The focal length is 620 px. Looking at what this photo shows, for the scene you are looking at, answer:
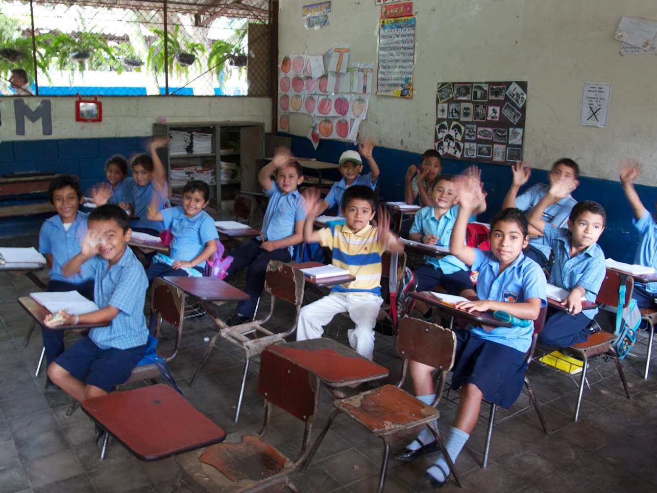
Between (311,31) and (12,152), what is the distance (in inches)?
145

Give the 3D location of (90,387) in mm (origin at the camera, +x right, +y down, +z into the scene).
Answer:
(-1022, 606, 2689)

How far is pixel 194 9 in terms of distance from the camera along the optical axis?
7970mm

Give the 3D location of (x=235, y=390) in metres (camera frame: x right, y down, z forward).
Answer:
(-0.51, 0.80, 3.47)

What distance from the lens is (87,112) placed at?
23.3 ft

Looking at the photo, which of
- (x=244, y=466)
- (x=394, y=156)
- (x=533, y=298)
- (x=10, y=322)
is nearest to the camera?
(x=244, y=466)

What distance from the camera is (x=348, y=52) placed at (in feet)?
23.0

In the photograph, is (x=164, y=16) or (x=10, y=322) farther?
(x=164, y=16)

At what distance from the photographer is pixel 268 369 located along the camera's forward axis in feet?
7.86

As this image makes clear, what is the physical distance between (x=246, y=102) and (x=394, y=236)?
16.7 ft

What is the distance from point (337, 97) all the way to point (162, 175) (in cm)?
281

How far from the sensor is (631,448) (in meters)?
3.03

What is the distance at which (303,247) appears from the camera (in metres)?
4.78

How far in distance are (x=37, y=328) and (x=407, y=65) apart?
4.17 m

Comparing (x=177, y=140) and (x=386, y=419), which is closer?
(x=386, y=419)

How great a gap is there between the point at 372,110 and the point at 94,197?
10.8 feet

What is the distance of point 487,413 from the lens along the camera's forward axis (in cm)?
332

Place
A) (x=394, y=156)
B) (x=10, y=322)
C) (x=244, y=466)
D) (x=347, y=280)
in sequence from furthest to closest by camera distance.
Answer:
(x=394, y=156), (x=10, y=322), (x=347, y=280), (x=244, y=466)

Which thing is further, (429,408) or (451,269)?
(451,269)

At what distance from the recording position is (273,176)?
7985 millimetres

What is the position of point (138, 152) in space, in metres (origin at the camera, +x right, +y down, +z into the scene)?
(-2.29, -1.13, 7.50)

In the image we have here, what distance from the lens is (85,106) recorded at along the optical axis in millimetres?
7075

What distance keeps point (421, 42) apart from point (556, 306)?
3.73 metres
